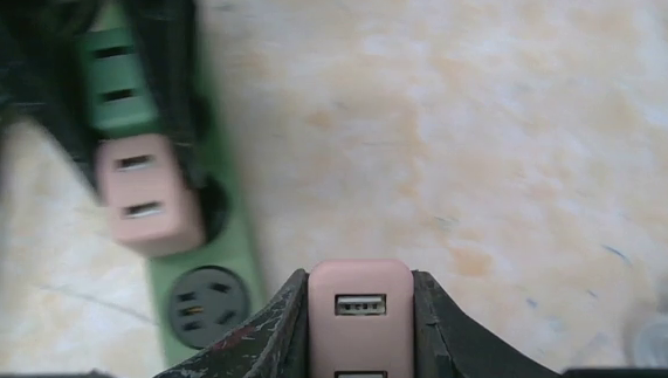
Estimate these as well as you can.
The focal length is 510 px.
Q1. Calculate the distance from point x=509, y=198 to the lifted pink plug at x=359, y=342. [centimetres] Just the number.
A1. 18.1

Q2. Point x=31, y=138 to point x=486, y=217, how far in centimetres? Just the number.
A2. 23.9

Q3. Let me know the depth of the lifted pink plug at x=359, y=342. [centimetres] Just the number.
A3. 11.8

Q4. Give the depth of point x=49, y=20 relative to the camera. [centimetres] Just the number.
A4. 18.6

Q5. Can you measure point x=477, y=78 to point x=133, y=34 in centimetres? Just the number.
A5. 19.3

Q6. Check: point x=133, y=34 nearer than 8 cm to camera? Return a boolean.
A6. false

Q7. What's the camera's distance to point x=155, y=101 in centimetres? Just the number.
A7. 17.9

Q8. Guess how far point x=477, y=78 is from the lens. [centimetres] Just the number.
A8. 28.8

